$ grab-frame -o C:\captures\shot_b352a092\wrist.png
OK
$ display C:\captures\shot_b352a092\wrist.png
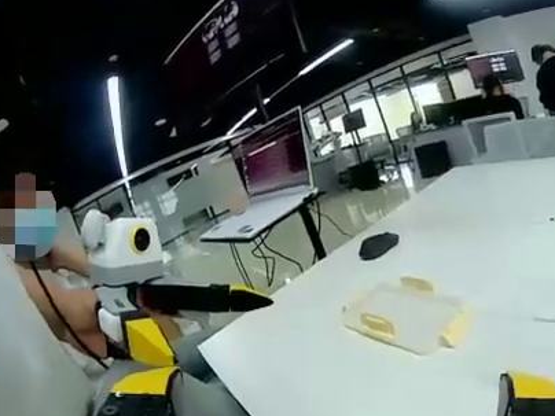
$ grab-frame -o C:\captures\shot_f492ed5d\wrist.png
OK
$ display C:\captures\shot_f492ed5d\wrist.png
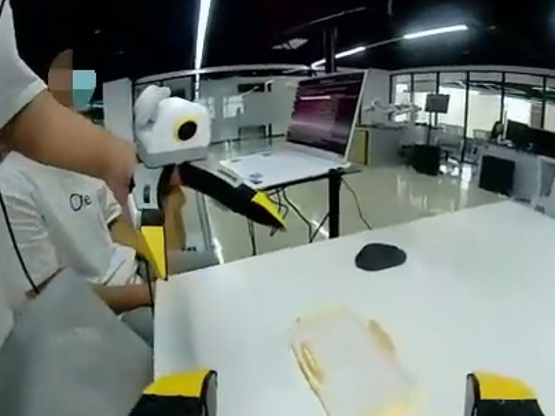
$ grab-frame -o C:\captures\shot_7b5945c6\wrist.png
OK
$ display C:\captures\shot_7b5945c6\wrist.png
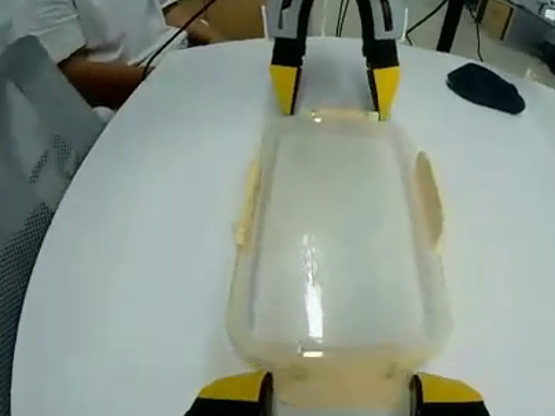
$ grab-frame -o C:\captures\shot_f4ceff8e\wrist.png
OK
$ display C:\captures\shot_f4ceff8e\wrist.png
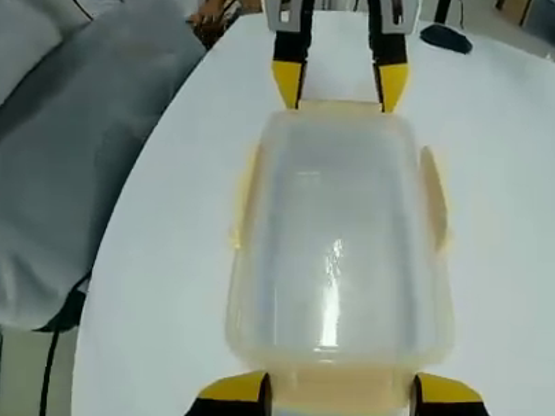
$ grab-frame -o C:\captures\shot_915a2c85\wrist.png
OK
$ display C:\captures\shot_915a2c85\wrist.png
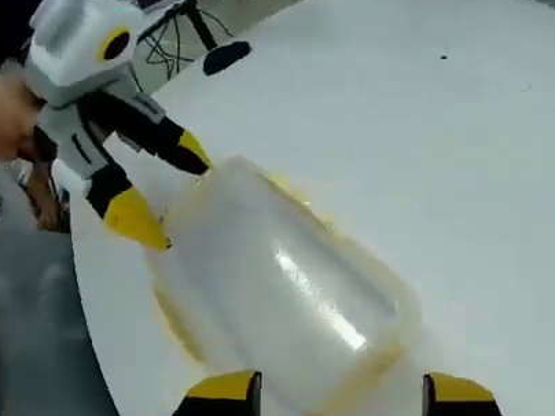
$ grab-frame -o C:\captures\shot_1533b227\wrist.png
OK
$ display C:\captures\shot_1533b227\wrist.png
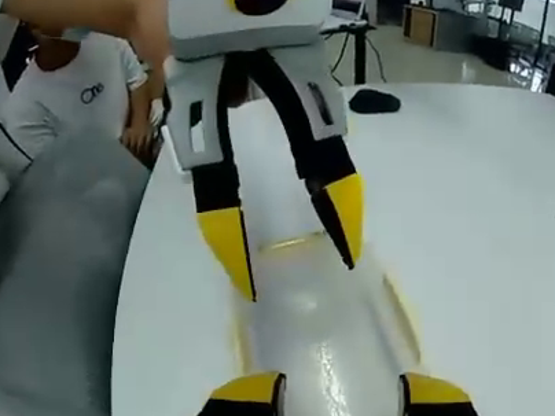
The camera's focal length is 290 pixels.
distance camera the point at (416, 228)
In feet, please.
roughly 1.0 feet
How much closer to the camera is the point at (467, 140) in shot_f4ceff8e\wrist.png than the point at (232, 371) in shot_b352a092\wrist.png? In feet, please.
0.4 feet
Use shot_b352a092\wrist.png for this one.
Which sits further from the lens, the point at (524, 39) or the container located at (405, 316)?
the point at (524, 39)
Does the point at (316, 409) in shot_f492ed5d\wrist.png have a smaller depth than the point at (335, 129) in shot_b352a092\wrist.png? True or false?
true
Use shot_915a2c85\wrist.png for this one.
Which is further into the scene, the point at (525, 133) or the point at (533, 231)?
the point at (525, 133)
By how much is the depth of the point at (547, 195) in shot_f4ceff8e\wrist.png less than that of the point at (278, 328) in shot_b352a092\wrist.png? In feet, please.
0.9 feet
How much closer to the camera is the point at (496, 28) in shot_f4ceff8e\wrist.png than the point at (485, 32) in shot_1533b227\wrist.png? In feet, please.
2.8 feet
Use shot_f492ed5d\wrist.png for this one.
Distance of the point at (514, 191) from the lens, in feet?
roughly 9.9 feet
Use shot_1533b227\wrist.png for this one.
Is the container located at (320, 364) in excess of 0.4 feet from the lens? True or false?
true
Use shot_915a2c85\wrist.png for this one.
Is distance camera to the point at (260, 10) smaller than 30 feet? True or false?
true
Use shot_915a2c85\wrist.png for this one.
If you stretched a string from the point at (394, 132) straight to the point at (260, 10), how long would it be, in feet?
roughly 12.6 feet
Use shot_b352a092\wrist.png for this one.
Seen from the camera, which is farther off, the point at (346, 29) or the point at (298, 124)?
the point at (346, 29)
